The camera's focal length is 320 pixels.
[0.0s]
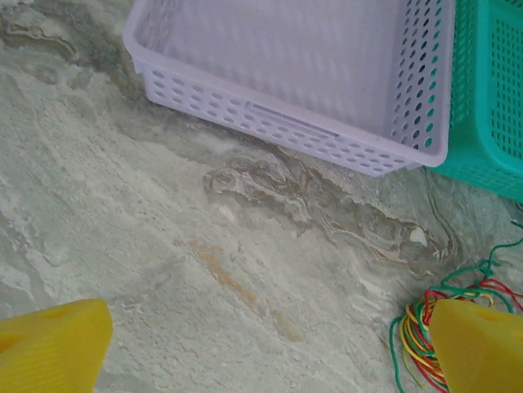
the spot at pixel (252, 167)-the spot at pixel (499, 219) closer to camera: The spot at pixel (252, 167)
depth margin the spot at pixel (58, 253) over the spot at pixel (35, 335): 6.5 in
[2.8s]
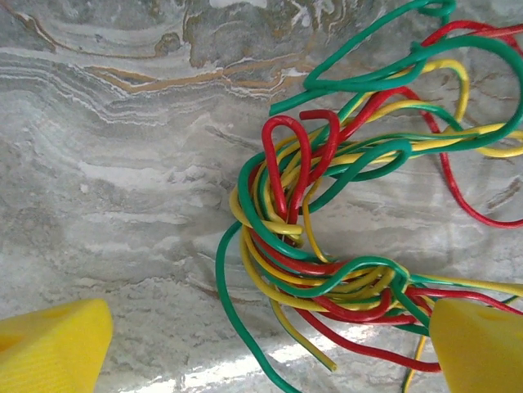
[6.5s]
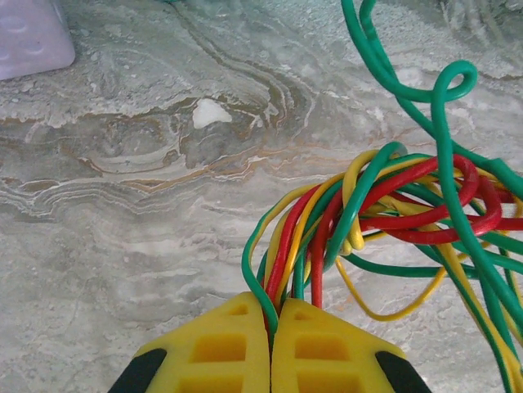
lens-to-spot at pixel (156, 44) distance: 7.4 in
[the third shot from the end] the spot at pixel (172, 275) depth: 10.0 in
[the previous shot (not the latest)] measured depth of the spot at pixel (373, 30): 5.2 in
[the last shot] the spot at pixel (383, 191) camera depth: 3.1 in
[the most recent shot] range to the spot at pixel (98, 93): 6.8 in
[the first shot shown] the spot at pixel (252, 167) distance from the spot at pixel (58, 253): 6.6 in
